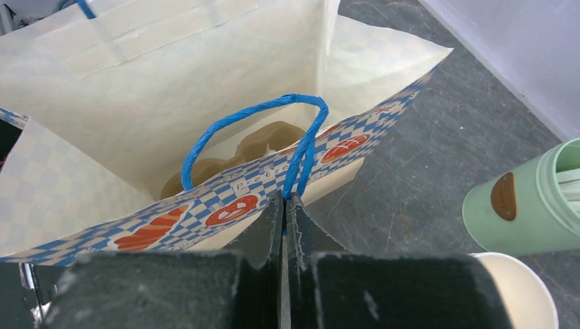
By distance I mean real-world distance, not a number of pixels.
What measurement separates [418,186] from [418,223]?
54 mm

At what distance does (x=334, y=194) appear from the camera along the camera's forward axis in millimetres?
429

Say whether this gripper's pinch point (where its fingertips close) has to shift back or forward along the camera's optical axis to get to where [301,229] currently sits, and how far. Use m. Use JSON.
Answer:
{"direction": "back", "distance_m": 0.054}

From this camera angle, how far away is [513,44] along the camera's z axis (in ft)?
1.60

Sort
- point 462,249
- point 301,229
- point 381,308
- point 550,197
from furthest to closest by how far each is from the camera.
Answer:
point 462,249 → point 550,197 → point 301,229 → point 381,308

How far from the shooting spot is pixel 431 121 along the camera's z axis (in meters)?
0.48

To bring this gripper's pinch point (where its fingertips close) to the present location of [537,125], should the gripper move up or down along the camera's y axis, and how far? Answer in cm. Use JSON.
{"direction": "up", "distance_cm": 8.3}

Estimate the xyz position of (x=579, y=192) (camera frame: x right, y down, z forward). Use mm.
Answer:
(295, 28, 297)

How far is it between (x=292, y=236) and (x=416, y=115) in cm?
45.2

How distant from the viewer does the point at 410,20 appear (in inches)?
22.06

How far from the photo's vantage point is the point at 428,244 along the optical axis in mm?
405

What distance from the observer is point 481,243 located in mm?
400

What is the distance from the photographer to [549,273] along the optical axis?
1.287 ft

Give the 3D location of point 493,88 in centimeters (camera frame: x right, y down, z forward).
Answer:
(35.2, -13.3, 50.4)

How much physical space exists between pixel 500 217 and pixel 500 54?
329 mm

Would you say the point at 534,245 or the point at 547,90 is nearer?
the point at 534,245

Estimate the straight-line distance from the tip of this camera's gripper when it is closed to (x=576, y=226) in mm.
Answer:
300

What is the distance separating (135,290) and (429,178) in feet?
1.54

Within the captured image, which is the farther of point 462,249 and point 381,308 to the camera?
point 462,249

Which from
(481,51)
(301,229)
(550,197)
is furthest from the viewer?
(481,51)

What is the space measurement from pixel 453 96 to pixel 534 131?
0.14 m

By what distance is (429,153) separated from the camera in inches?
17.97

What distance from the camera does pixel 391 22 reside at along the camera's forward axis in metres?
0.56

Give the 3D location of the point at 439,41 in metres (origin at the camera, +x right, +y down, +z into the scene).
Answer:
(0.278, -0.228, 0.541)

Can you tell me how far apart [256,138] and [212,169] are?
76mm

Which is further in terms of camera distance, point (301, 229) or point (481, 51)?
point (481, 51)

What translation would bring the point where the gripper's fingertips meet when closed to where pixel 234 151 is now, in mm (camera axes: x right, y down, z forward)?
(-77, -36, 277)
